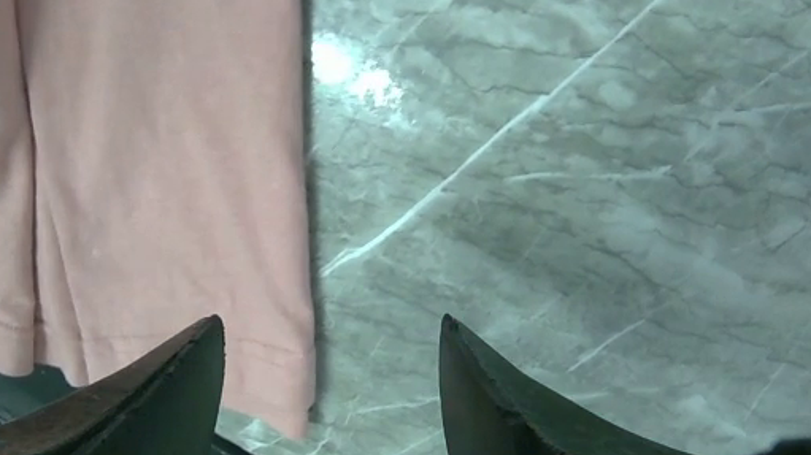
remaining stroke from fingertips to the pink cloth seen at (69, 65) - 12.0 centimetres
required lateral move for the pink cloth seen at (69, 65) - left
